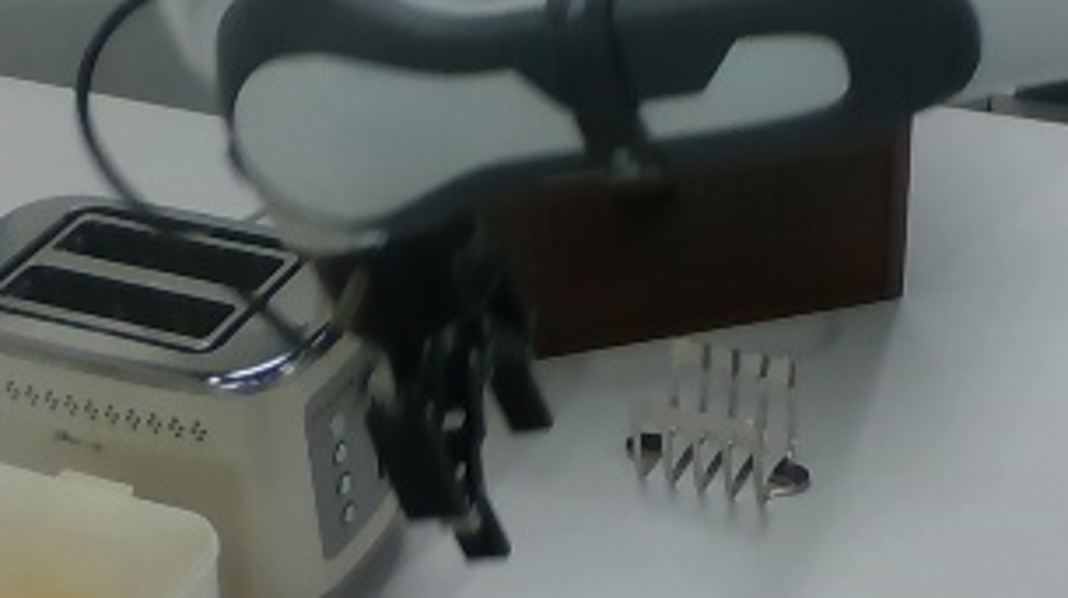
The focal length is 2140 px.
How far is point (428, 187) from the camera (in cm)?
70.7
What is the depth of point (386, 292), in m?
0.877
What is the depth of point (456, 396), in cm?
91.2
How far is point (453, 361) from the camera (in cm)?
91.2
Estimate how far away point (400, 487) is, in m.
0.894
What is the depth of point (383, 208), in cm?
71.7
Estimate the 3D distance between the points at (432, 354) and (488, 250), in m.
0.050
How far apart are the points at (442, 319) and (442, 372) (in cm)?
2.7
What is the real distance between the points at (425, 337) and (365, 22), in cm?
22.9
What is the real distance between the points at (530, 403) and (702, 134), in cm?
35.1
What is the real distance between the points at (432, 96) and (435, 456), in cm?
23.5
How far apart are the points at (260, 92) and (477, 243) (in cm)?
20.8
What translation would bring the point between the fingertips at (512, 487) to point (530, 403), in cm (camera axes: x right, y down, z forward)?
0.9, -3.7, 2.3
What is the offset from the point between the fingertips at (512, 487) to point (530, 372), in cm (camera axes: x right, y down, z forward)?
0.9, -5.3, 1.1
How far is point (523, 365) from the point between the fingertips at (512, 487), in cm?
5.7
